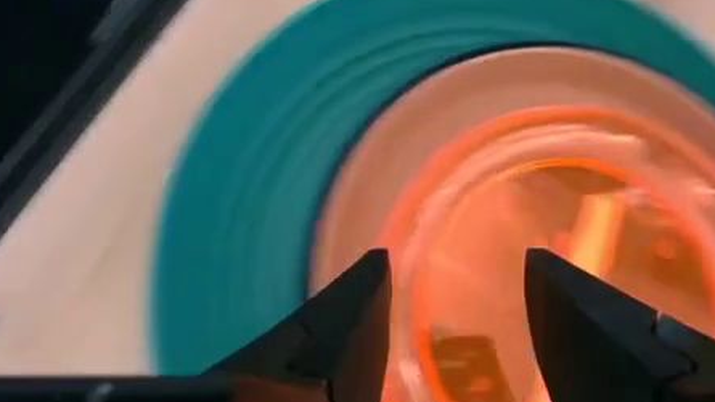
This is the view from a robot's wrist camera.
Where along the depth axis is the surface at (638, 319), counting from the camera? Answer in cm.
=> 7.1 cm
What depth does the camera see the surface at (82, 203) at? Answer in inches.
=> 8.8 in
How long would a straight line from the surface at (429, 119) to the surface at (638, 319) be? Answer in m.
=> 0.132 m
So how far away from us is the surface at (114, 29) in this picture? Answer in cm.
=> 24.2 cm
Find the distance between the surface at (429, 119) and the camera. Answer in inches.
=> 7.6 in
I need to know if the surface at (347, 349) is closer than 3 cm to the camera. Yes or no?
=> no
